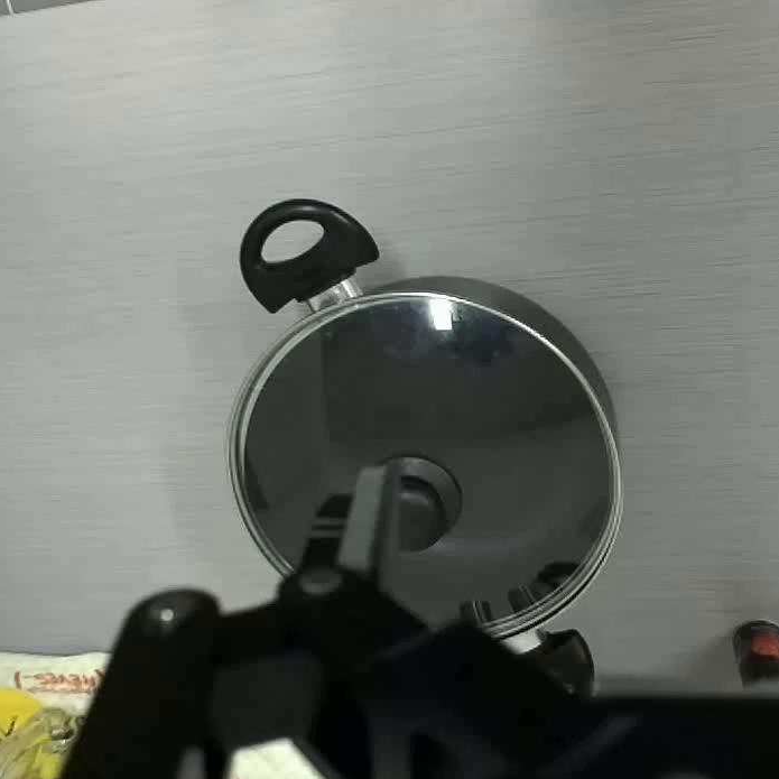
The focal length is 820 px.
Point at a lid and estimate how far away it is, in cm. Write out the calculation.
Location: (411, 379)
Edges: (250, 382), (617, 505)
Size in pixels = √((617 − 250)² + (505 − 382)²) = 387 px
Actual size ≈ 23.8 cm
Depth = focal length × actual size ÷ size in pixels = 820 × 23.8 ÷ 387 = 50.4 cm
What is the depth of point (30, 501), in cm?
70.3
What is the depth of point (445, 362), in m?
0.494
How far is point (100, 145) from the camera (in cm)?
58.2
